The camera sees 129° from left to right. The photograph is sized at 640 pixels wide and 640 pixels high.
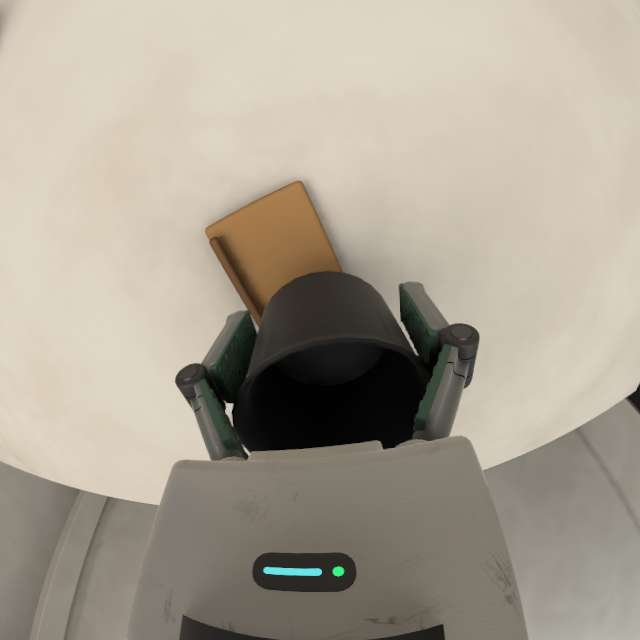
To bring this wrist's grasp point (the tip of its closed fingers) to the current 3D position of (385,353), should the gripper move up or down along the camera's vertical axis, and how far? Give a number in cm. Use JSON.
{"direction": "down", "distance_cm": 2.4}

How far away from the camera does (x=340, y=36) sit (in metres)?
0.147

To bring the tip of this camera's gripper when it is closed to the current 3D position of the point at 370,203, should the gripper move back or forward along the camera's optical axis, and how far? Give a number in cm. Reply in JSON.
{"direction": "forward", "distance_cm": 6.1}

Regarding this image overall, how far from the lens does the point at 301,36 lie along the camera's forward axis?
0.478ft

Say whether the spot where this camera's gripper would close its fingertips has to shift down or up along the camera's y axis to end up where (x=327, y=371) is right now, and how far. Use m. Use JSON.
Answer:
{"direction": "down", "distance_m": 0.038}

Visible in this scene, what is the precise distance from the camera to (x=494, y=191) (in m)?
0.212

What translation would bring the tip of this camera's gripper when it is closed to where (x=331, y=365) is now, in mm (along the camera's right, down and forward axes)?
(6, 33, 40)

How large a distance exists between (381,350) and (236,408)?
0.379 feet

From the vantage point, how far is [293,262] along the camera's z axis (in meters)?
0.229

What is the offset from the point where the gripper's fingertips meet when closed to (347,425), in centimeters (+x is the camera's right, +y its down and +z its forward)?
(1.5, 6.8, 1.3)

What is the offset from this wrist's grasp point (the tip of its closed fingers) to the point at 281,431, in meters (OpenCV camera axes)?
(-0.025, 0.065, -0.005)

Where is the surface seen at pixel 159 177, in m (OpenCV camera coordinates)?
(-0.138, -0.123, 0.196)

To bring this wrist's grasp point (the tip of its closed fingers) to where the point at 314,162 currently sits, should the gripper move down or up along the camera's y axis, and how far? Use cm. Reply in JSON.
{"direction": "up", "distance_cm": 12.4}

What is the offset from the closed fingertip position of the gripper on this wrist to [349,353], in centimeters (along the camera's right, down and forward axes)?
(1.8, 2.4, 3.6)

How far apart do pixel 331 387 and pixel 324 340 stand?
0.116 m

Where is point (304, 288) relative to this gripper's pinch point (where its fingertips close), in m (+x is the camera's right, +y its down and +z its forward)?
(-0.011, -0.016, -0.007)

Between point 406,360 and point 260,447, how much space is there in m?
0.092

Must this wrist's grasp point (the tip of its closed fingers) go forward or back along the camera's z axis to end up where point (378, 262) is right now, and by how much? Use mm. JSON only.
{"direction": "forward", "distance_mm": 86}

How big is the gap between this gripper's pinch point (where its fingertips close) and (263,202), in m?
0.111

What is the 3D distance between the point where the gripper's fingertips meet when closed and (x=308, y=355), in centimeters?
4.4
